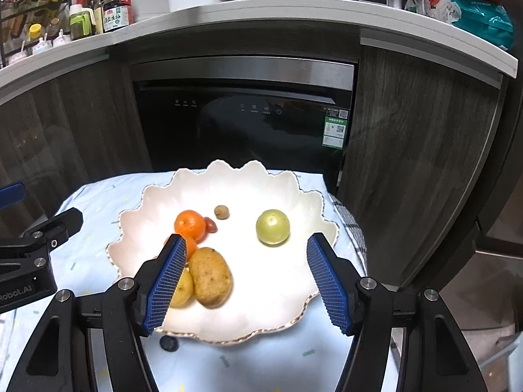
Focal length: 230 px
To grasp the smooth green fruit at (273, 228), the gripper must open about forty-five millimetres.
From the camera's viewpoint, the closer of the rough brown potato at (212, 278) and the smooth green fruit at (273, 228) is the rough brown potato.
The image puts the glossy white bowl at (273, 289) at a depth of two hundred fifty-six millimetres.
